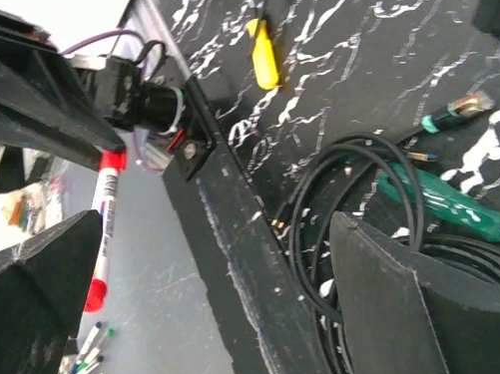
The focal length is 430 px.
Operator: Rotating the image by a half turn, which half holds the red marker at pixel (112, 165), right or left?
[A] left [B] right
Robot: [B] right
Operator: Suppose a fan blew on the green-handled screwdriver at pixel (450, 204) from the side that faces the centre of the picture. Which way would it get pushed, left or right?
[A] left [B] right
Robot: [B] right
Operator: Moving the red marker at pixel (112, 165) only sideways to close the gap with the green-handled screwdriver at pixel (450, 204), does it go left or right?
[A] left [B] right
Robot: [B] right
